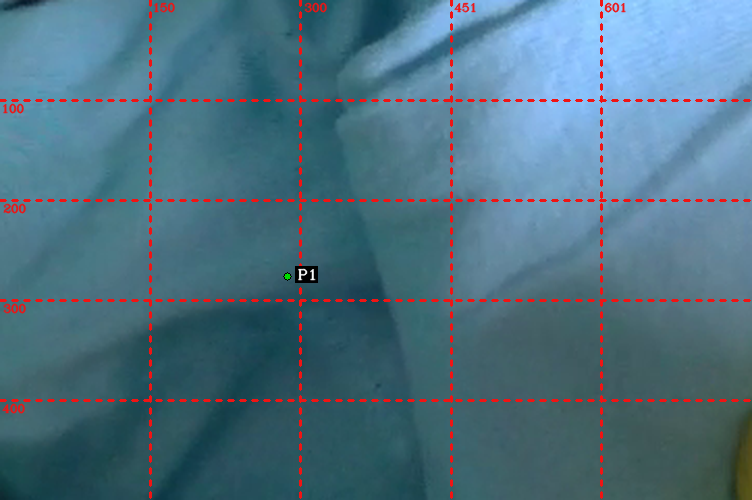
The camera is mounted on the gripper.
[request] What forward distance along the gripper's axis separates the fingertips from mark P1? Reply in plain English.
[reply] 0.021 m.
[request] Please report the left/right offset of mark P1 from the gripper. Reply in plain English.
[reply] It comes to 0.008 m to the left.
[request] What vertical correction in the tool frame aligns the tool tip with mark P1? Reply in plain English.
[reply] Just 0.010 m up.
